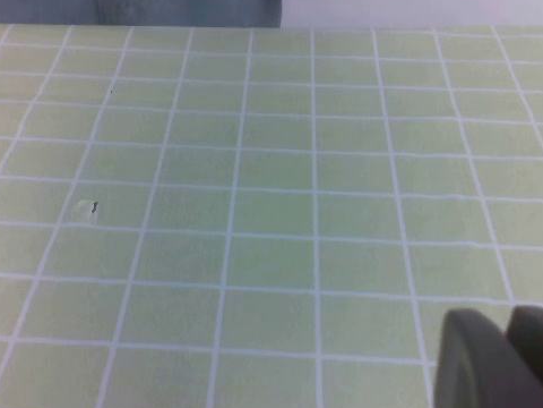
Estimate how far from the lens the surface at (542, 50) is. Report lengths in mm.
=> 642 mm
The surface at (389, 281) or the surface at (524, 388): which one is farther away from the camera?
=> The surface at (389, 281)
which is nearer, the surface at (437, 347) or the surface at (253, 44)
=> The surface at (437, 347)
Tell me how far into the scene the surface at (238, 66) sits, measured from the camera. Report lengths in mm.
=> 601 mm
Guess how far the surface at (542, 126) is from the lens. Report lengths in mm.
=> 548 mm
